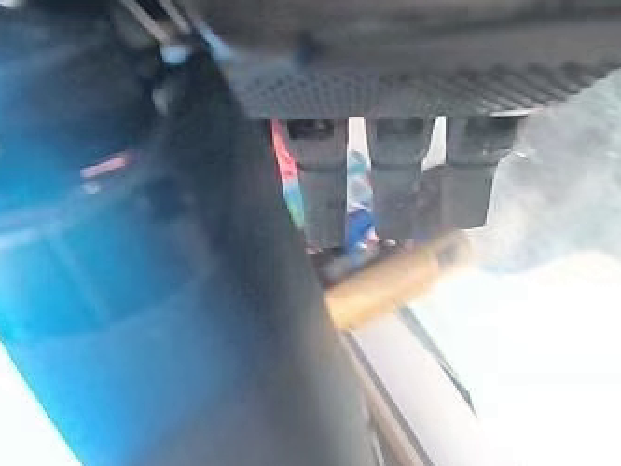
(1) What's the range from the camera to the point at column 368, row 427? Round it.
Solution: 4 in
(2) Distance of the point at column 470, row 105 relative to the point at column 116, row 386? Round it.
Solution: 2 in
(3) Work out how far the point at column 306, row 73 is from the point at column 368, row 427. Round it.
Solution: 2 in
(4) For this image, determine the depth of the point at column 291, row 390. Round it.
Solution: 3 in
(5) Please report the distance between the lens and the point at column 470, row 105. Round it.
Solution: 3 in
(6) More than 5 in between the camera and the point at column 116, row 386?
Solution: no
